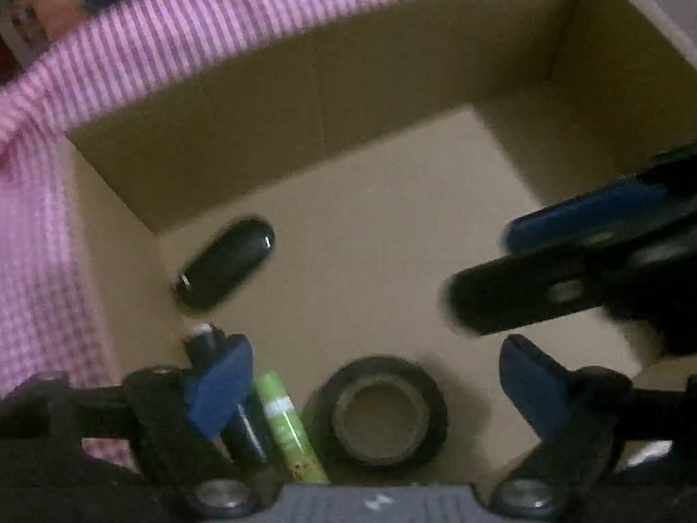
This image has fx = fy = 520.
Prompt: To approach the black tube at (250, 438) from the side away from the black tape roll, do I come in from the right or left, in the camera view?
Response: left

Prompt: To move the black oval case at (227, 262) away from the middle of the image, do I slide it right or left?
Response: left

